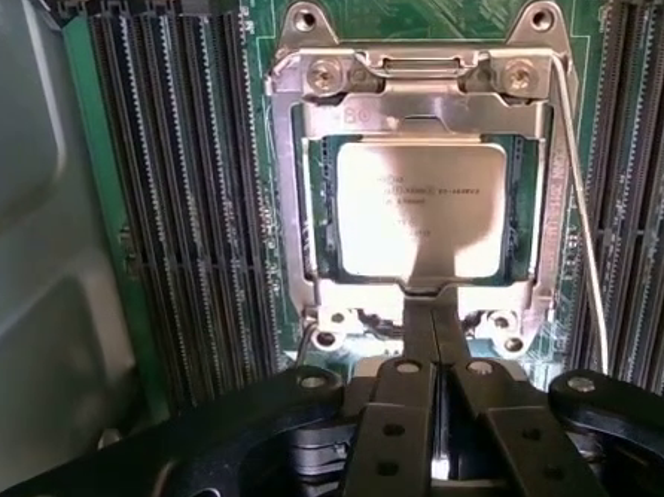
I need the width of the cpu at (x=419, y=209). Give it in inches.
1.7

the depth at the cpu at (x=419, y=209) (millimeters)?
152

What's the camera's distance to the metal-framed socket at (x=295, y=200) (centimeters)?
16.0

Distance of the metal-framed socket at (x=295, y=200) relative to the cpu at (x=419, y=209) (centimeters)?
3.4

